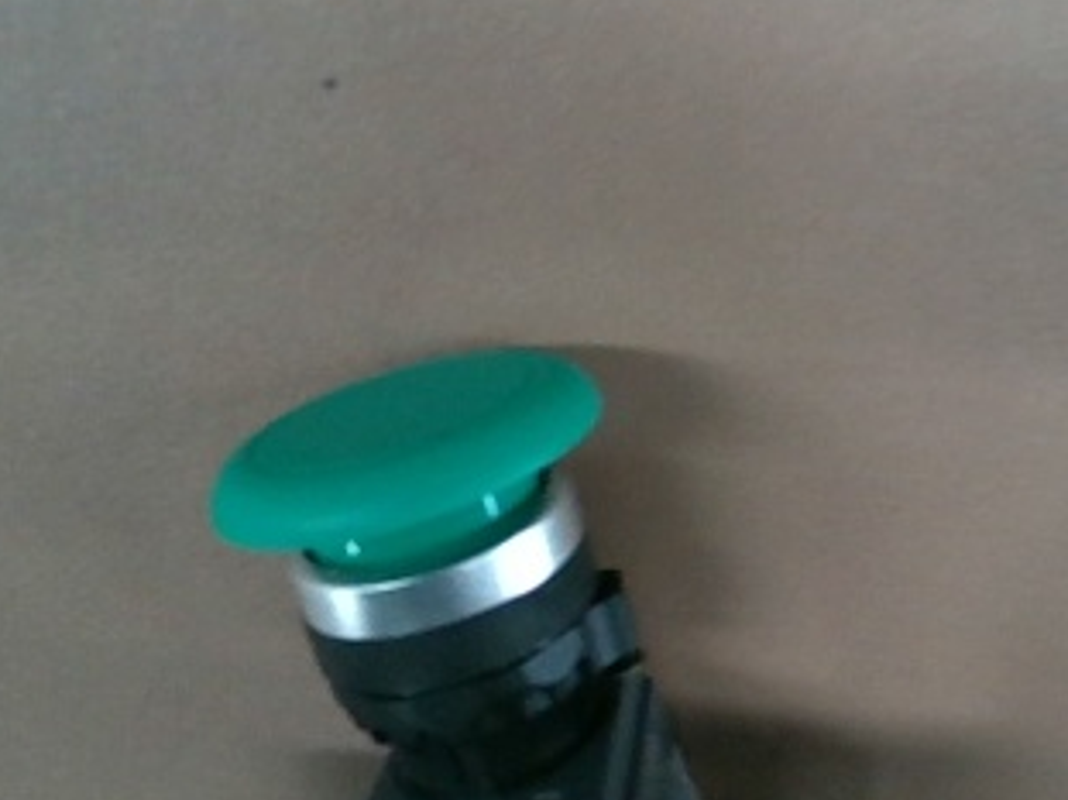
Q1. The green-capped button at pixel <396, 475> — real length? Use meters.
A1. approx. 0.038 meters

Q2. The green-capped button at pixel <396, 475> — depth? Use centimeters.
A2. approx. 12.4 centimeters

